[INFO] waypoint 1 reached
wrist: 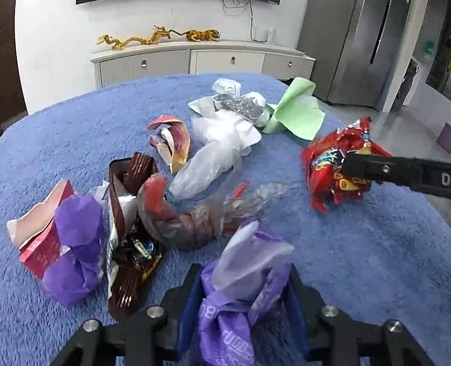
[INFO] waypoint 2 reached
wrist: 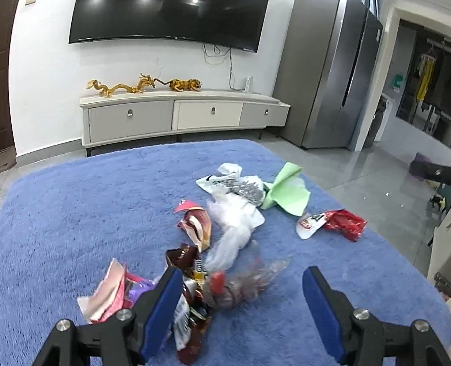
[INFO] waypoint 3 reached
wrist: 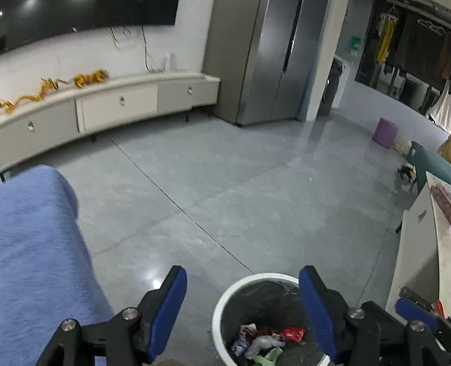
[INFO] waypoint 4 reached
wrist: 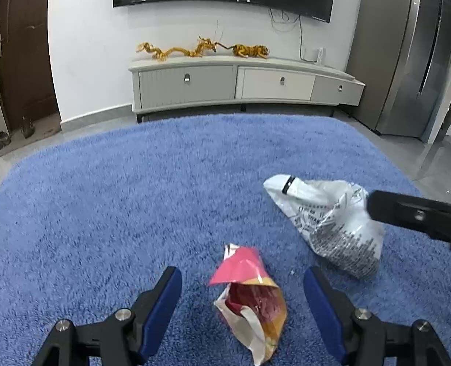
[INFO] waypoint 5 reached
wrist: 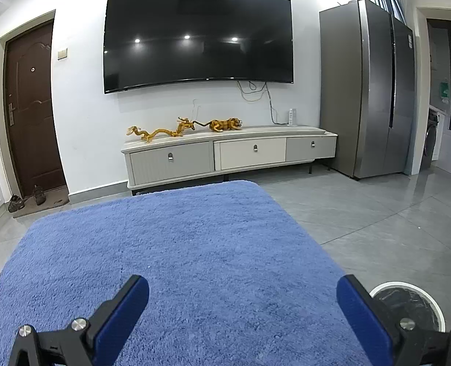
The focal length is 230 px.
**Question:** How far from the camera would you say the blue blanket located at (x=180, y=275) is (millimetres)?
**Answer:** 263

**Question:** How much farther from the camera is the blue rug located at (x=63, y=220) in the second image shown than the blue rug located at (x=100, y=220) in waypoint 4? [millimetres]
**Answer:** 88

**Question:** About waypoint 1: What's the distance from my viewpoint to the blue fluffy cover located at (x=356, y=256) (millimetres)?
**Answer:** 142

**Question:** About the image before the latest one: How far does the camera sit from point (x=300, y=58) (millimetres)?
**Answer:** 1580

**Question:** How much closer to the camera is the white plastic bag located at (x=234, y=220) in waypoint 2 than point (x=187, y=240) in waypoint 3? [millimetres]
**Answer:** 563

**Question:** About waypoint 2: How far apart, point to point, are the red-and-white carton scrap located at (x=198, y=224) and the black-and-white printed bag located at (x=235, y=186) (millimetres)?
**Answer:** 87

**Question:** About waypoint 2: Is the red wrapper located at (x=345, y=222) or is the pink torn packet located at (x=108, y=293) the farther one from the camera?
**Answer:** red wrapper

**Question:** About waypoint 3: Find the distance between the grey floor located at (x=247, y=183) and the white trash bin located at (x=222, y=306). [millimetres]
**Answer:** 862

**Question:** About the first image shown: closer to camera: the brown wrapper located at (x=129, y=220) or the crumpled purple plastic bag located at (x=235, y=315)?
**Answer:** crumpled purple plastic bag

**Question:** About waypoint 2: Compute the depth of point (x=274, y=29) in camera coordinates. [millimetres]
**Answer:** 1824

